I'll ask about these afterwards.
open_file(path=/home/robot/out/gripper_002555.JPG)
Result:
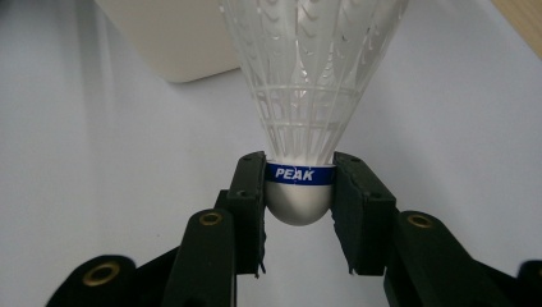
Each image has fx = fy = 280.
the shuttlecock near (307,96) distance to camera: 7.7 cm.
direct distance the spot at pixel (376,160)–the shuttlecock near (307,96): 17.5 cm.
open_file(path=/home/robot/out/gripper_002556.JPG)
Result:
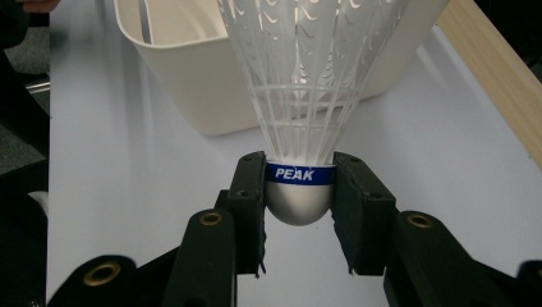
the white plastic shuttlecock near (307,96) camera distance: 7.7 cm.
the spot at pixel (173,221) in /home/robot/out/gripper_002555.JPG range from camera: 22.0 cm.
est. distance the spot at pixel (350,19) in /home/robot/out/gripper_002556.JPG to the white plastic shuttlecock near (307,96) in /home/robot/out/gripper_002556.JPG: 2.2 cm.
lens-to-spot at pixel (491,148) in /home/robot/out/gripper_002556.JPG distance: 30.3 cm.
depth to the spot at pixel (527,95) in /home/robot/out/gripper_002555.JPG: 24.7 cm.
